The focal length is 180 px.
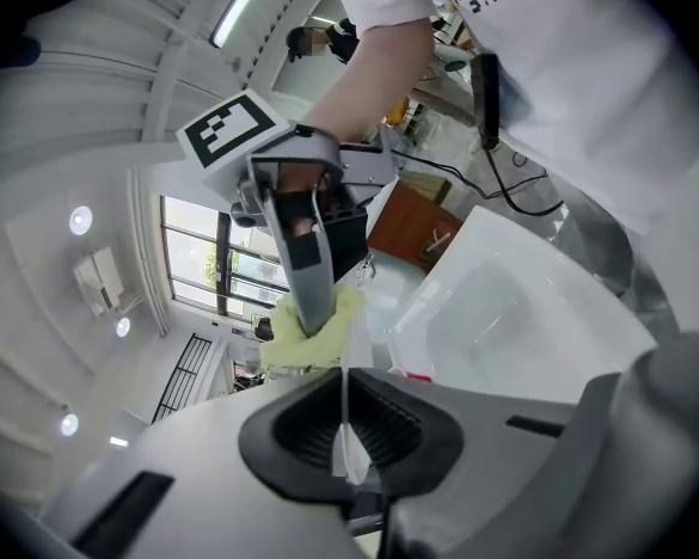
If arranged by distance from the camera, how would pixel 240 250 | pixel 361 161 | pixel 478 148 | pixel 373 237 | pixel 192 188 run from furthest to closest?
pixel 240 250 → pixel 192 188 → pixel 478 148 → pixel 373 237 → pixel 361 161

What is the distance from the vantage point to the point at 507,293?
286 mm

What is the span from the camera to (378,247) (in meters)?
1.059

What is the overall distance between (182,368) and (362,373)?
673.3 centimetres

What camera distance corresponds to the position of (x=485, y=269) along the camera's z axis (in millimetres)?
314

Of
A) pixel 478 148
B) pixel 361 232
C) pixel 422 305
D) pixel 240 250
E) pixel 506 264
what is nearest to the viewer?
pixel 361 232

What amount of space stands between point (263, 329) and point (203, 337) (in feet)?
8.369

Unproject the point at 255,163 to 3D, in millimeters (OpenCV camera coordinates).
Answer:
(-54, -68, 86)

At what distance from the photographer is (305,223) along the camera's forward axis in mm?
111

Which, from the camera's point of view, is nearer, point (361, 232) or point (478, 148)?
point (361, 232)

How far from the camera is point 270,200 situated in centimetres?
10.0

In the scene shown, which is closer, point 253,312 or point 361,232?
point 361,232

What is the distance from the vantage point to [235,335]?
4981 mm

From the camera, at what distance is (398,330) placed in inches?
18.43

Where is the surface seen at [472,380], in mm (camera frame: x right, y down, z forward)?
(253, 205, 302)

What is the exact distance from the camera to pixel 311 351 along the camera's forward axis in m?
0.113

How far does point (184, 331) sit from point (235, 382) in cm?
519.2

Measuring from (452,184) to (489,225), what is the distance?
1619 millimetres

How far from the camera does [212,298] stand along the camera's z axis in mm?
4482

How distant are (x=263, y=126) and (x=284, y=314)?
0.407ft

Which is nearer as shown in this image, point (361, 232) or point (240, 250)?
point (361, 232)

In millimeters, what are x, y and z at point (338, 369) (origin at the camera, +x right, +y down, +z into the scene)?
(-6, 53, 98)

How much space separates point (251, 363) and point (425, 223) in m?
6.804
